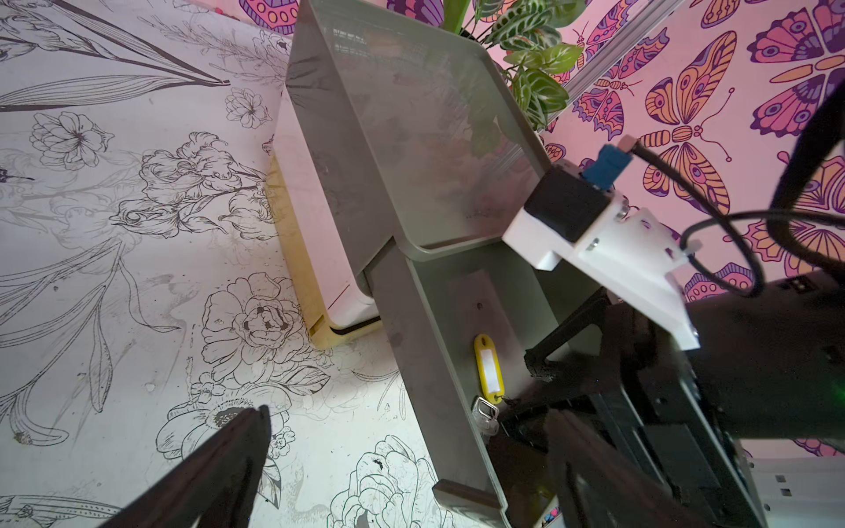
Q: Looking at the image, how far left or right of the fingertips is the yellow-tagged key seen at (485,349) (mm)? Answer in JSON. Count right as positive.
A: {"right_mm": 59}
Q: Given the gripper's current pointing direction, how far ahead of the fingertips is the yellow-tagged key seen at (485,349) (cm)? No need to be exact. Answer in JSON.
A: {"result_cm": 11}
